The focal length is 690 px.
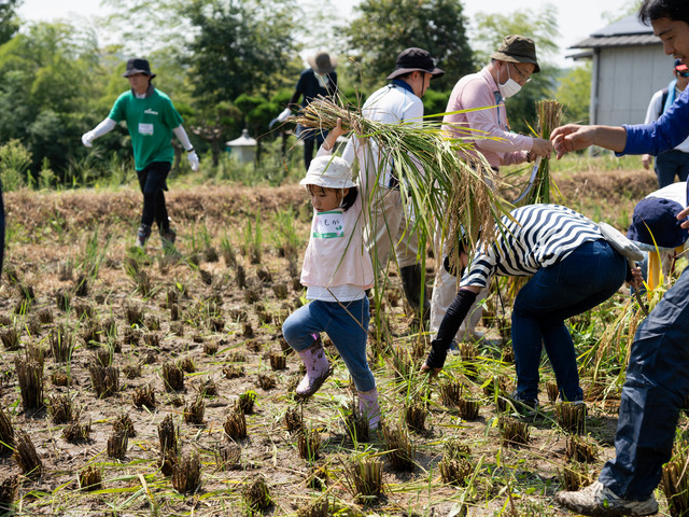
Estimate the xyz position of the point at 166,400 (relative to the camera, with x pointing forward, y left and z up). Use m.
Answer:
(3.50, 0.91, -0.72)

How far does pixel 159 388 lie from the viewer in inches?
144

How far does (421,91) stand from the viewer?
4.38m

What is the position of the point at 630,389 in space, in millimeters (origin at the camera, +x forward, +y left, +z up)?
(2201, -919, -420)

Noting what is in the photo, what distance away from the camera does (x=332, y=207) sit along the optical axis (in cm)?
300

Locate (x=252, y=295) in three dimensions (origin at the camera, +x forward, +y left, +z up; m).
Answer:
(5.27, 0.71, -0.29)

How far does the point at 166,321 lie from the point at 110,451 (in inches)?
81.5

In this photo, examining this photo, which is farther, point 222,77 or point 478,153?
point 222,77

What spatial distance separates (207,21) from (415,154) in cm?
1894

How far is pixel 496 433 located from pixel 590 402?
661 mm

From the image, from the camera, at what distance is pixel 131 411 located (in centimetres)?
337

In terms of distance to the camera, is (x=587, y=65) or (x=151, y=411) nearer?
(x=151, y=411)

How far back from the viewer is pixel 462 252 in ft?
10.7

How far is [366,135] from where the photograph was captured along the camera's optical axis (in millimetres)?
2804

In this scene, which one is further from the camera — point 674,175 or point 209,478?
point 674,175

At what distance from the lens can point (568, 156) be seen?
642 inches

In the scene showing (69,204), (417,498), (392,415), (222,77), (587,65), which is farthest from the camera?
(587,65)

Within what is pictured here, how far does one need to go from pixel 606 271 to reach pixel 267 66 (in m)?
18.8

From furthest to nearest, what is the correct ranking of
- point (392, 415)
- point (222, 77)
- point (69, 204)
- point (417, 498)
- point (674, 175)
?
1. point (222, 77)
2. point (69, 204)
3. point (674, 175)
4. point (392, 415)
5. point (417, 498)

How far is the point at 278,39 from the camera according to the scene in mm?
21057

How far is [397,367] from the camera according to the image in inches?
139

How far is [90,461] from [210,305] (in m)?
2.36

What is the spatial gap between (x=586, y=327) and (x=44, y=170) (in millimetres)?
8780
